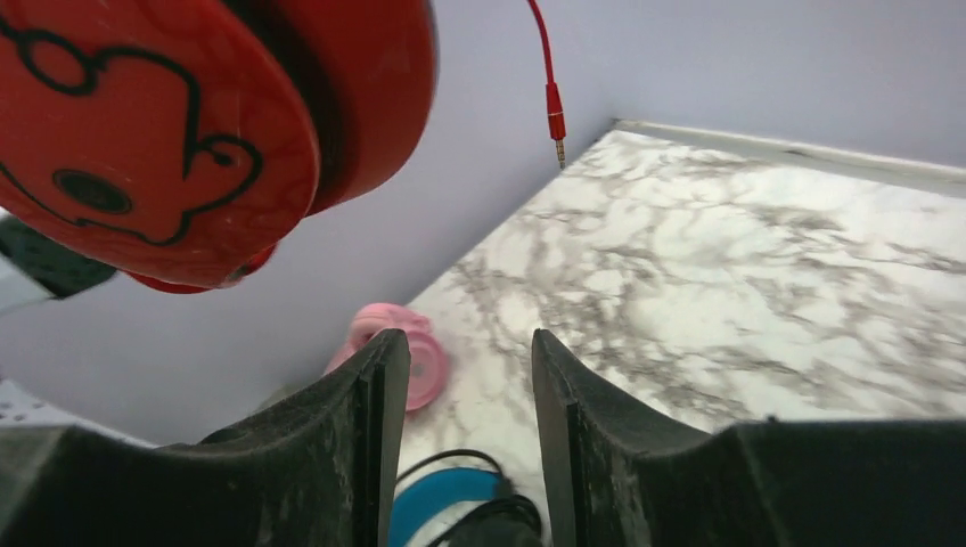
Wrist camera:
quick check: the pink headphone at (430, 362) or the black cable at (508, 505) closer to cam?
I'd say the black cable.
